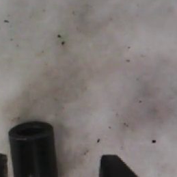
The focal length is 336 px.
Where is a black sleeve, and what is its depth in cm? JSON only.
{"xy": [33, 171], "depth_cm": 13.3}
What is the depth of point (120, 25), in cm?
13.6
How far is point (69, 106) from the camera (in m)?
0.143
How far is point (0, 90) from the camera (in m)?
0.140
